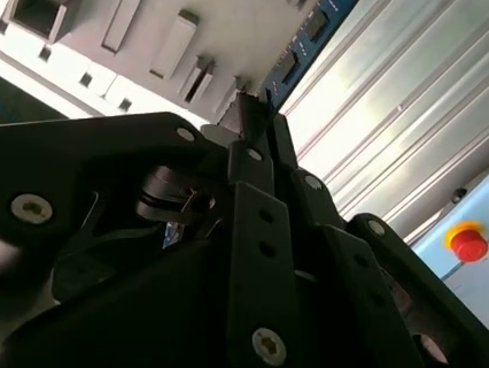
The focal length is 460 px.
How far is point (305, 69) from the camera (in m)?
0.15
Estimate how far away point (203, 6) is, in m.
0.35
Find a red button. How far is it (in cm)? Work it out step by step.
Position in the image: (468, 245)
Edges: (458, 233), (480, 259)
Apparent size = √((480 - 458)² + (259 - 233)²) = 34 px
Real size ≈ 2.9 cm
Depth = focal length · real size / apparent size = 460 · 2.9 / 34 = 39.2 cm
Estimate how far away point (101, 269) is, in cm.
9.6
